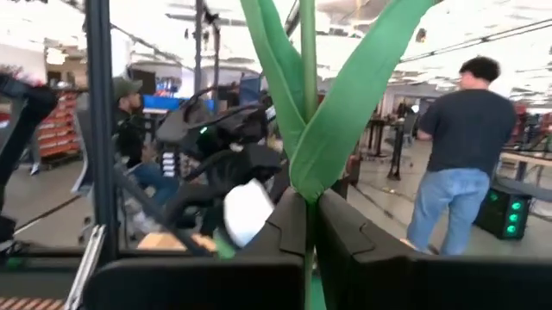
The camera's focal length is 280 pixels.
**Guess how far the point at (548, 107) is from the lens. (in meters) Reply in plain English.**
Close to 3.39m.

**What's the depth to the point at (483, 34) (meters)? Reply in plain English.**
3.45m or so.

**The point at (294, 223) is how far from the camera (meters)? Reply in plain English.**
That's 0.07m.

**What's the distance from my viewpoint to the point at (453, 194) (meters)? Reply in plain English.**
1.70m from the camera.

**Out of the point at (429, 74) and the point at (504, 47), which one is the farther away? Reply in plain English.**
The point at (429, 74).

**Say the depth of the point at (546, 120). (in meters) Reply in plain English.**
It's roughly 3.22m from the lens.

